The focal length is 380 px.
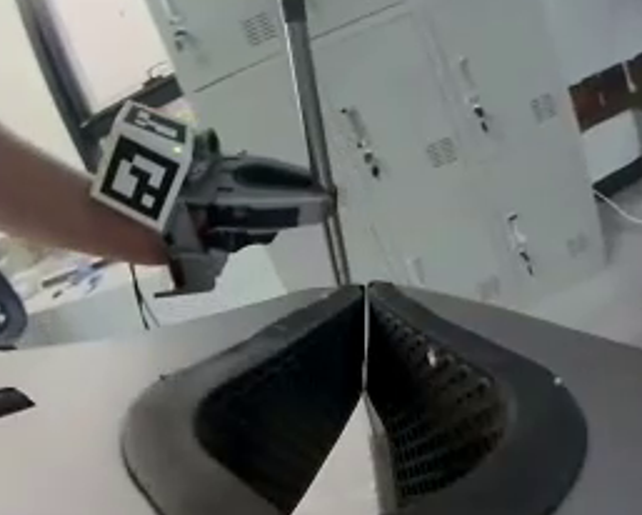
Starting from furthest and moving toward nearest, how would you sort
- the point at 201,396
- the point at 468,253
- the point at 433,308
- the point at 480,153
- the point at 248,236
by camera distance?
the point at 468,253, the point at 480,153, the point at 248,236, the point at 433,308, the point at 201,396

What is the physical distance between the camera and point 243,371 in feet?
0.27

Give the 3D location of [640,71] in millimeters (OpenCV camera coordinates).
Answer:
(1195, -584, 994)

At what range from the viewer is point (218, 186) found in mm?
296

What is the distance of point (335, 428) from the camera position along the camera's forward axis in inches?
4.59

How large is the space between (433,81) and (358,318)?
794 mm

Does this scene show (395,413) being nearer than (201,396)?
No

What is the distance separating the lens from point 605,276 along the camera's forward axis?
0.94m

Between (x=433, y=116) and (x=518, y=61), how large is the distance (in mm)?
245

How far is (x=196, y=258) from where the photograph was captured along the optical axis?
31.4 cm

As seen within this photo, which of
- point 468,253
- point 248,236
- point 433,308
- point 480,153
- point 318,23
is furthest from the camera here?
point 468,253

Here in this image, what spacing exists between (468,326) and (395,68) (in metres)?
0.79

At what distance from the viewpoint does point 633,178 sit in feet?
3.65

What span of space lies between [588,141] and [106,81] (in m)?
1.99

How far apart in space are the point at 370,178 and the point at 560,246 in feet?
1.90

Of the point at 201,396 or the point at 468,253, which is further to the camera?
the point at 468,253

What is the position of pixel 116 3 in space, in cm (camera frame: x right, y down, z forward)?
(-92.4, -99.1, 126.6)

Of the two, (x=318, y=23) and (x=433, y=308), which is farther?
(x=318, y=23)

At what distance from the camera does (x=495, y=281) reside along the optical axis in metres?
1.03

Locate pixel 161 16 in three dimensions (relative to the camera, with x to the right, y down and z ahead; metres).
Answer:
(-0.392, -0.522, 0.720)

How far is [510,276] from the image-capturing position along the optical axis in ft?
3.35

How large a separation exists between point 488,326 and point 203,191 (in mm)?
247

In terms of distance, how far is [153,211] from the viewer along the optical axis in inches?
10.80
